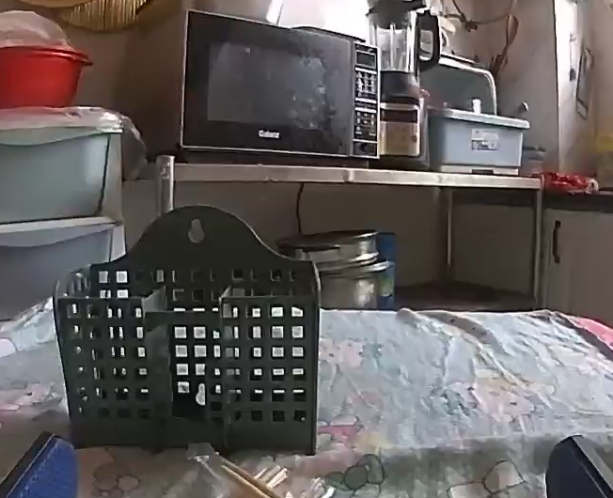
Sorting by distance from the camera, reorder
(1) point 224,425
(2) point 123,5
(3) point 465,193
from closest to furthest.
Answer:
(1) point 224,425, (2) point 123,5, (3) point 465,193

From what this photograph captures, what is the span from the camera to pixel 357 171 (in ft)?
3.892

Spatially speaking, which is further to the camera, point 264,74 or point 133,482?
point 264,74

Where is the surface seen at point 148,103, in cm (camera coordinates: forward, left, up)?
(110.3, 31.6, 29.3)

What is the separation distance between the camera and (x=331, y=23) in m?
1.600

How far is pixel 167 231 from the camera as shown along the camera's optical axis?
0.423 metres

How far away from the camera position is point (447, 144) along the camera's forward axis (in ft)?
4.789

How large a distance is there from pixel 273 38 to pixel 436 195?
39.20 inches

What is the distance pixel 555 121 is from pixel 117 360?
1876 mm

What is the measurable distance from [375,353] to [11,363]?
1.260 ft

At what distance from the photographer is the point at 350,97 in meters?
1.204

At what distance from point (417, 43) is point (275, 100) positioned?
468 mm

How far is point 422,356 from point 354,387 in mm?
115

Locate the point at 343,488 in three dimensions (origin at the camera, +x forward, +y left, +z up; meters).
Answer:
(0.319, -0.022, -0.140)

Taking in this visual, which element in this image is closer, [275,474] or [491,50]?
[275,474]

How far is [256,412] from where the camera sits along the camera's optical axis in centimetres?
37.1

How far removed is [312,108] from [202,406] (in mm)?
875

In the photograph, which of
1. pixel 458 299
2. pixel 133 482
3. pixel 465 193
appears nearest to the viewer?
pixel 133 482

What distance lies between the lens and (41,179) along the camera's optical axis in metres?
0.864

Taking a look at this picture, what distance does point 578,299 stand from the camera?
1566mm

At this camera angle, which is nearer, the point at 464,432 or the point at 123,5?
the point at 464,432

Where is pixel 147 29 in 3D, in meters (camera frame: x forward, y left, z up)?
(1.142, 0.339, 0.472)

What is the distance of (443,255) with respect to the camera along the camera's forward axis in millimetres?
1936
